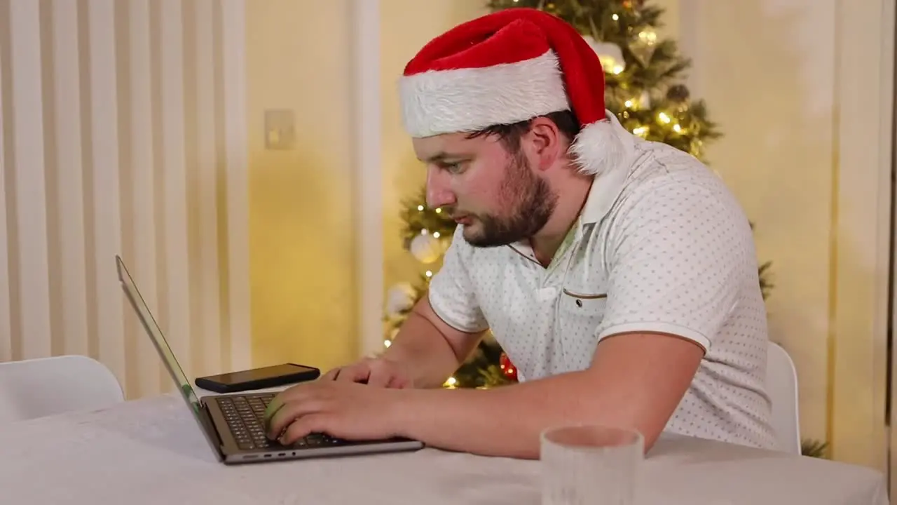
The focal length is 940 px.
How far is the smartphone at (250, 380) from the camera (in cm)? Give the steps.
Edges: (200, 388), (318, 369)
Physical span across the line of sight ~ 19.1 cm
Span in pixels = sqrt((318 - 200)**2 + (388 - 369)**2) = 120 px
Depth = focal length * physical span / span in pixels = 940 * 19.1 / 120 = 149.6 cm
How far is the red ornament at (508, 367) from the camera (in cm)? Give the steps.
Edges: (500, 355), (517, 379)
Physical span across the line of sight ~ 8.1 cm
Span in pixels = sqrt((517 - 500)**2 + (379 - 355)**2) = 29 px
Depth = focal length * physical span / span in pixels = 940 * 8.1 / 29 = 262.6 cm
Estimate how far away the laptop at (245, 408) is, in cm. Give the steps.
Edges: (115, 257), (423, 447)
Physical span across the line of sight ~ 41.9 cm
Span in pixels = sqrt((423 - 115)**2 + (447 - 257)**2) = 362 px
Depth = focal length * physical span / span in pixels = 940 * 41.9 / 362 = 108.8 cm
